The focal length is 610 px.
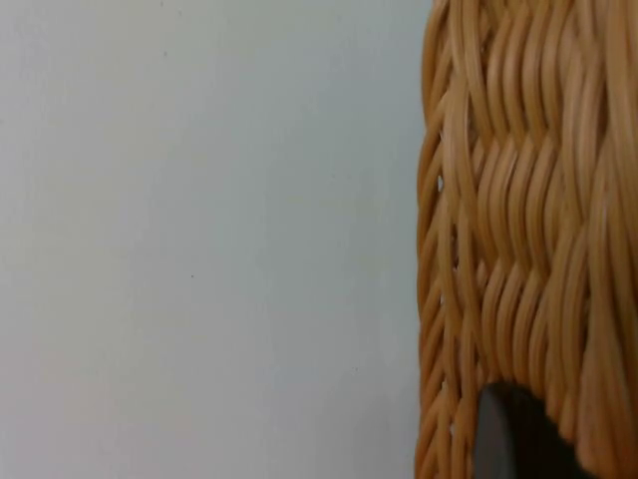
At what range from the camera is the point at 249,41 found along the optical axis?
233 mm

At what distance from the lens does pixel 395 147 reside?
269mm

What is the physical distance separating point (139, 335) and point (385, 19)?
0.536 feet

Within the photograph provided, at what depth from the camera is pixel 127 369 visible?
0.724 feet

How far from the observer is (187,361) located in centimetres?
23.1

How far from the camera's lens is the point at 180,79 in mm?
221

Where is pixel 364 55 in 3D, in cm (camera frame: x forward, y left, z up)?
(25.8, -1.8, 8.2)

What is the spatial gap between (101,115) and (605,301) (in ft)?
0.56

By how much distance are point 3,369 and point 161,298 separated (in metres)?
0.06

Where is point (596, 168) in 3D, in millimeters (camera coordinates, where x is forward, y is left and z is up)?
(99, -44, 13)

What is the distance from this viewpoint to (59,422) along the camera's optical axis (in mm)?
211

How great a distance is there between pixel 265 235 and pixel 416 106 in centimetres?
9.1

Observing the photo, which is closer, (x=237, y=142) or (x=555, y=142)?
(x=555, y=142)

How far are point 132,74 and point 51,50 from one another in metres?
0.03

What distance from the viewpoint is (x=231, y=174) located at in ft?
0.77

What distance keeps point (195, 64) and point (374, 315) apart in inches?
5.01

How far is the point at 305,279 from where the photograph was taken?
253 millimetres

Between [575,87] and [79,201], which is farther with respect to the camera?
[79,201]

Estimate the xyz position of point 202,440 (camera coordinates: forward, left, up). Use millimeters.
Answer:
(235, 46, -72)

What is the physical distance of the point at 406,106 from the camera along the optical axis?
0.27 metres

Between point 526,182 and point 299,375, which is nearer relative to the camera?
point 526,182
